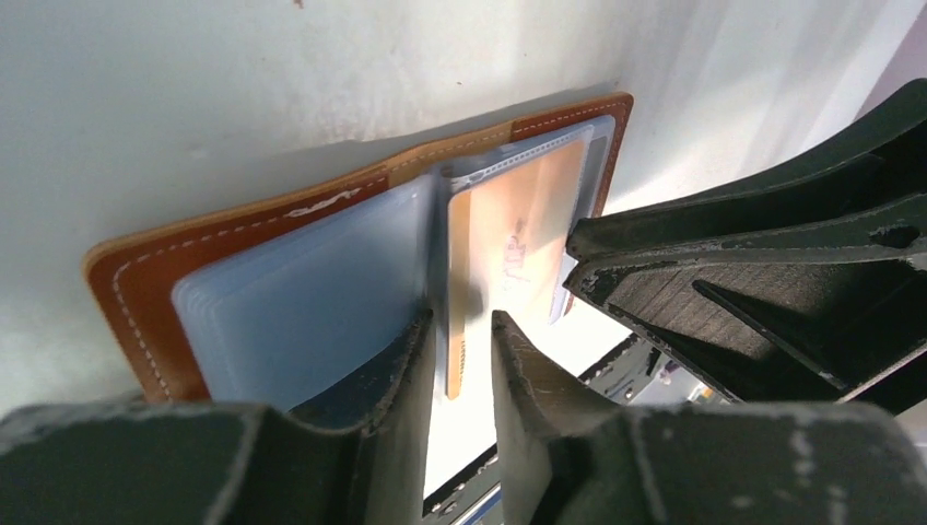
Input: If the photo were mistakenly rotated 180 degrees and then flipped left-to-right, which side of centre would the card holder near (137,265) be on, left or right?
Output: Left.
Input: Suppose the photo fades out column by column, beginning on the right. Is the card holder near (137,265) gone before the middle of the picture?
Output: No.
